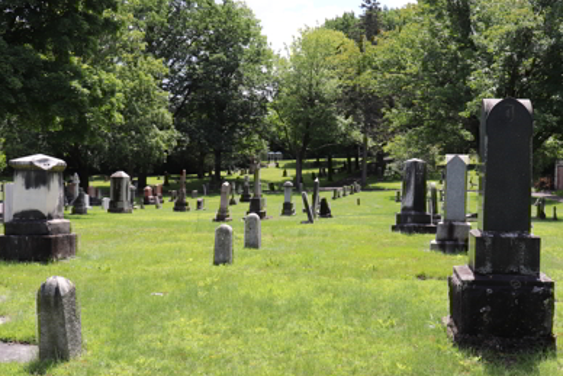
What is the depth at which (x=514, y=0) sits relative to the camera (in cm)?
2653

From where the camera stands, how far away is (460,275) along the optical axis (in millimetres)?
5948

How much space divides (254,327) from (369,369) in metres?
1.72

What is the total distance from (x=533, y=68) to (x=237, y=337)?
23173 millimetres

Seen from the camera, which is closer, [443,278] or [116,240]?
[443,278]

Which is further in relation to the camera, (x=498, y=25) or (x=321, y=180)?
(x=321, y=180)

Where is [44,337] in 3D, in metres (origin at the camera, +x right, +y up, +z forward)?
(-2.23, -1.41, 5.47)

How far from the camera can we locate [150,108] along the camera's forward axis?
38854 millimetres

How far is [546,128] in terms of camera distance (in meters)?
23.7

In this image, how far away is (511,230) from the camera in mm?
5848

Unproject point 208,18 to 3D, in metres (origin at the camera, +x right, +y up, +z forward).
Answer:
(-6.72, 15.69, 51.14)

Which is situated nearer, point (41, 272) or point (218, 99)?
point (41, 272)

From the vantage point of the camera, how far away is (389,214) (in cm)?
2479

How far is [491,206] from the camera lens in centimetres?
589

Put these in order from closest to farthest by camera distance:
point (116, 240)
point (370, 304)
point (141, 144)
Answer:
point (370, 304) < point (116, 240) < point (141, 144)

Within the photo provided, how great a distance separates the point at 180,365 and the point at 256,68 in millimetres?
48905

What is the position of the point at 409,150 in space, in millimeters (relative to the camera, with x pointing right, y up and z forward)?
(7648, 2248, 32310)

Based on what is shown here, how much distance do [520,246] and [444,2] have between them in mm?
26371

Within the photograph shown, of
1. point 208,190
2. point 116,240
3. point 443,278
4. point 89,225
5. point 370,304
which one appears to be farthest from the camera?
point 208,190

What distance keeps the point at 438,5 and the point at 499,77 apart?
758 centimetres

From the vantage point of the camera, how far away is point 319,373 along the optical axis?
16.8ft

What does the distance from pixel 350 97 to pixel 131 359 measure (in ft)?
171

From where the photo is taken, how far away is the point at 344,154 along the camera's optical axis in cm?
7375
